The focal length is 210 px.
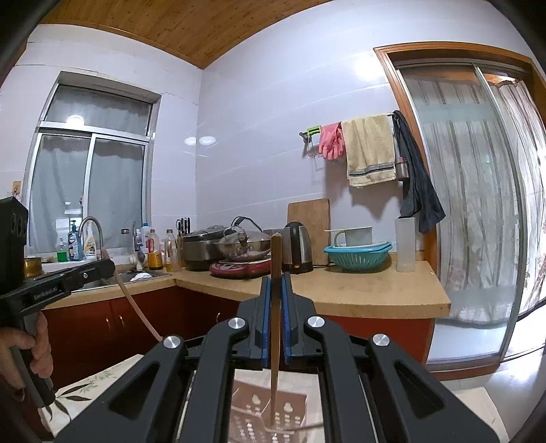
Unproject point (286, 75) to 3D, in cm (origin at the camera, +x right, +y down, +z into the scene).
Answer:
(8.8, -114.0, 123.7)

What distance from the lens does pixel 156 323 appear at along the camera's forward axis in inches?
33.33

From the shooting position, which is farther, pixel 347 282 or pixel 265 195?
pixel 265 195

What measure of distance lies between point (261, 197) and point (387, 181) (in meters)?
0.79

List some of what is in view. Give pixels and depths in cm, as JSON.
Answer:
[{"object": "kettle", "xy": [298, 247], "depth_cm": 91.4}, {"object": "counter", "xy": [358, 296], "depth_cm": 52.9}]

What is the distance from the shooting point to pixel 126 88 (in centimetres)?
116.6

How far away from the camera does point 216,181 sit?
161.6 centimetres

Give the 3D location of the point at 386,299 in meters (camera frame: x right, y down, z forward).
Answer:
(0.293, 0.183, 0.470)

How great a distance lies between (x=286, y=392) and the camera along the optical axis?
0.25 meters

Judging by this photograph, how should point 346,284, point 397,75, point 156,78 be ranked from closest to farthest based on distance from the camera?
point 346,284 → point 397,75 → point 156,78

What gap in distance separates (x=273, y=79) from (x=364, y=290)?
1.54 m

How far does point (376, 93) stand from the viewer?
907mm

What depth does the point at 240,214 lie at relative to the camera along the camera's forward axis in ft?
4.83

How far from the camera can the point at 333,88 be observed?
1.05m

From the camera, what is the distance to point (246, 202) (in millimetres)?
1439

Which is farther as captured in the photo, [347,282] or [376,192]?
[376,192]

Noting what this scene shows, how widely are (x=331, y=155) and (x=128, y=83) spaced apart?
1789mm

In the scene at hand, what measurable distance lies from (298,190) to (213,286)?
2.407 ft
